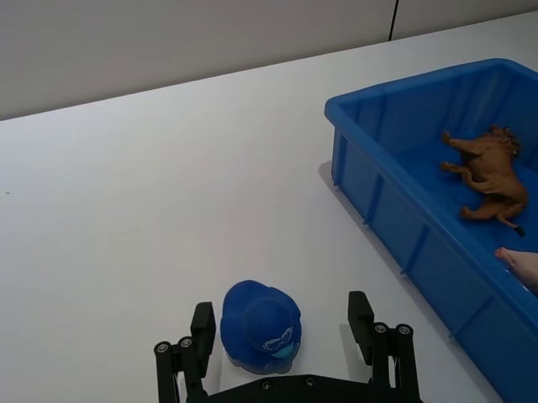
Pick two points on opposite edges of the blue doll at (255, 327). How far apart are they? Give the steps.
Real size ≈ 4.3 cm
Edges: (219, 327), (301, 327)
Apparent size = 301 - 219 = 82 px
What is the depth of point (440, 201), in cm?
25.9
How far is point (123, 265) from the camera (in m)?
0.235
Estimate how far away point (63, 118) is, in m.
0.363
